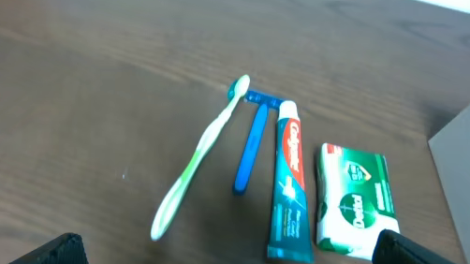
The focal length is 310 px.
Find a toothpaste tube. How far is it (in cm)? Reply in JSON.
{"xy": [289, 245], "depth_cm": 21.8}
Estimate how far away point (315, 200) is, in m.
0.253
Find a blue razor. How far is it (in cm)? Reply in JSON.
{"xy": [269, 102], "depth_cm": 30.2}
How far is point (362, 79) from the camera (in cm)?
36.1
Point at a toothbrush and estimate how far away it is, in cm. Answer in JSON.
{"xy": [168, 206], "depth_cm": 22.1}
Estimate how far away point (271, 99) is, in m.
0.305
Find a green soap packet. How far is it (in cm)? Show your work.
Location: (356, 209)
Opposite edges: (318, 201), (393, 202)
Size in the image = sqrt((393 - 318)^2 + (202 - 201)^2) = 75 px
True size: about 5.5 cm
Depth = focal length * true size / size in the image = 310 * 5.5 / 75 = 22.7 cm
